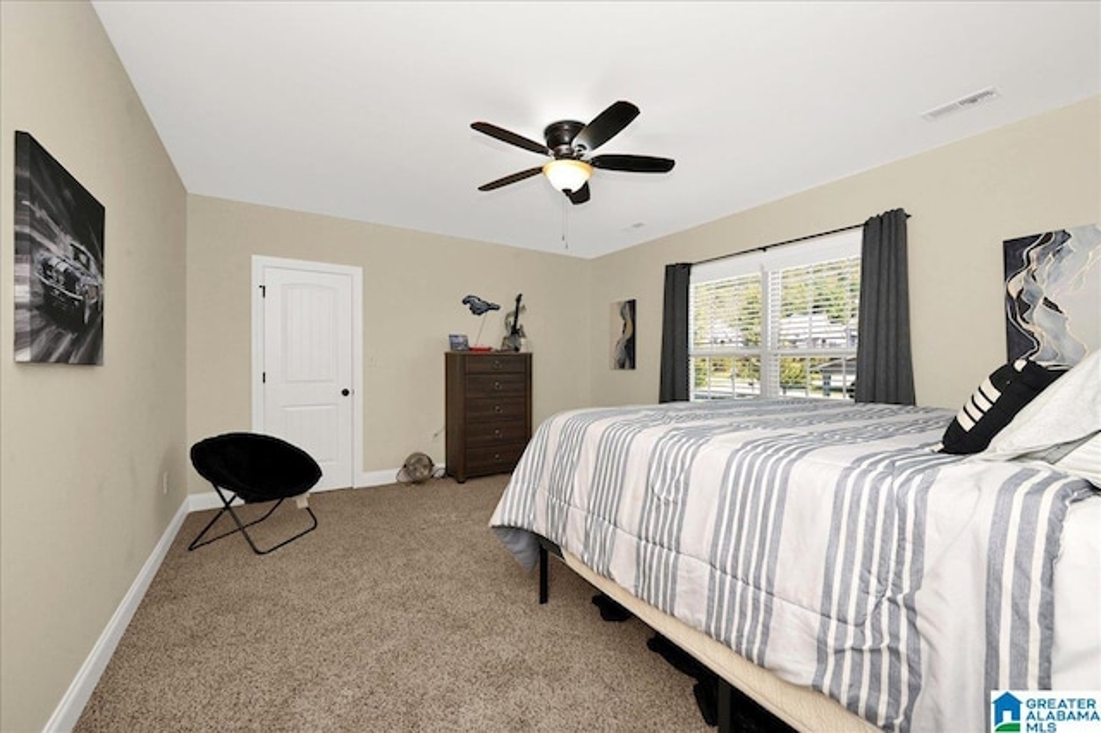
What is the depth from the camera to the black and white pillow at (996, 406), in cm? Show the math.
Opposite edges: (943, 453), (1038, 363)
True size across the view ≈ 35.3 cm
Size in the image = sqrt((1038 - 943)^2 + (453 - 363)^2) = 131 px
Focal length ≈ 470 px
Depth = focal length * true size / size in the image = 470 * 35.3 / 131 = 126.6 cm
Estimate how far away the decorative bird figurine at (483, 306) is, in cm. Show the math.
Opposite edges: (464, 297), (498, 310)
True size across the view ≈ 38.0 cm
Size in the image = sqrt((498 - 464)^2 + (310 - 297)^2) = 36 px
Depth = focal length * true size / size in the image = 470 * 38.0 / 36 = 496.1 cm
